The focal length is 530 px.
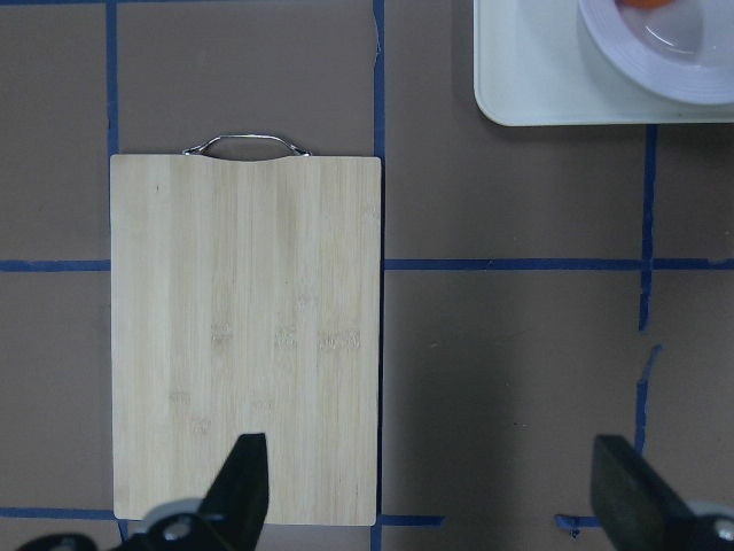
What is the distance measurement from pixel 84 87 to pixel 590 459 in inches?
22.47

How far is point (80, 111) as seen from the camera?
48.3cm

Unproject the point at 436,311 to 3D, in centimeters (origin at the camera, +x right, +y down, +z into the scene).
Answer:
(6.0, 3.1, 48.3)

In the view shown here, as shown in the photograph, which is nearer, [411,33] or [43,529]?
[411,33]

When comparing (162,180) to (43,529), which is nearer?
(162,180)

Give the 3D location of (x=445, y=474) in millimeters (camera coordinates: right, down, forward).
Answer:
(70, 181, 491)

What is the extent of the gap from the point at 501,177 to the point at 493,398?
0.657 feet

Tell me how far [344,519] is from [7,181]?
44.0cm

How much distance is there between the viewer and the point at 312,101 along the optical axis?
47.7 cm

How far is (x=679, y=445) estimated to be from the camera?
47.9 centimetres

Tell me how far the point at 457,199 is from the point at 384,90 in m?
0.12

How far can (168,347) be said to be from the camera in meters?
0.48

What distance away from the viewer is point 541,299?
47.8 cm

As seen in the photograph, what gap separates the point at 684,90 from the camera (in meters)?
0.46

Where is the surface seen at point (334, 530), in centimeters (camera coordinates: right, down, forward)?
(-3.3, 23.6, 49.7)

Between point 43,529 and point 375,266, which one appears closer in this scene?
point 375,266

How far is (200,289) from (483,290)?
0.26 meters

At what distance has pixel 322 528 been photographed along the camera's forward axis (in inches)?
19.58

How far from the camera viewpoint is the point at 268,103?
0.48m

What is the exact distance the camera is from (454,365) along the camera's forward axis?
19.09 inches

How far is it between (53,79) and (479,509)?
55.4cm
